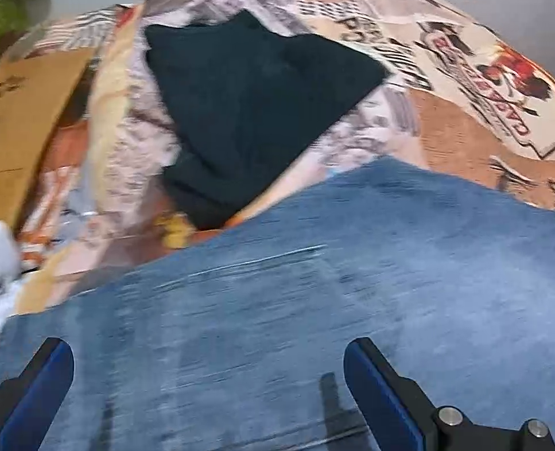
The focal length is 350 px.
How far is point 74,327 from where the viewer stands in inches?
7.80

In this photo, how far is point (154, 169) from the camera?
1.188ft

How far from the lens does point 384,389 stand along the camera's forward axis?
0.086 m

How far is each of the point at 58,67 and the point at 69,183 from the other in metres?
0.303

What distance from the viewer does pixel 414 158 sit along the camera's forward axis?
300 mm

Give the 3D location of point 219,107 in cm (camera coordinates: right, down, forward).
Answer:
(-6.4, -14.1, 39.7)

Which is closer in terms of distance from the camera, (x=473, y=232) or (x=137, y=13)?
(x=473, y=232)

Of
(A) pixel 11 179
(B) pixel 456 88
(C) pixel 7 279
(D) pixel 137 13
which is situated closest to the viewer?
(C) pixel 7 279

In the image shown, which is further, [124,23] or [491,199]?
[124,23]

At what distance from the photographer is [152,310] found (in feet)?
0.626

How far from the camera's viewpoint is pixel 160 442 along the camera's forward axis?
13.2 cm

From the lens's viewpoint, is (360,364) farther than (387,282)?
No

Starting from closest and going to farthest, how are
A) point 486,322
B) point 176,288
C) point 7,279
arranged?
point 486,322, point 176,288, point 7,279

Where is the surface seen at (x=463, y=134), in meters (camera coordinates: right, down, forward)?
(0.207, -0.099, 0.340)

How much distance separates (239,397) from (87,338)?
0.112 meters

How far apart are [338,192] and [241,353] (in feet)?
0.403

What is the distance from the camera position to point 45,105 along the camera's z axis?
17.90 inches

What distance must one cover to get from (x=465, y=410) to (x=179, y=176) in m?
0.306

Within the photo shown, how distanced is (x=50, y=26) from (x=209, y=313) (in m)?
0.988

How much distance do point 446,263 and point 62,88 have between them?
1.961ft

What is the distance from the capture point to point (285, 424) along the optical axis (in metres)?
0.135

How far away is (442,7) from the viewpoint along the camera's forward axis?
0.624 m

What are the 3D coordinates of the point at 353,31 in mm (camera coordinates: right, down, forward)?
(152, -349, 566)
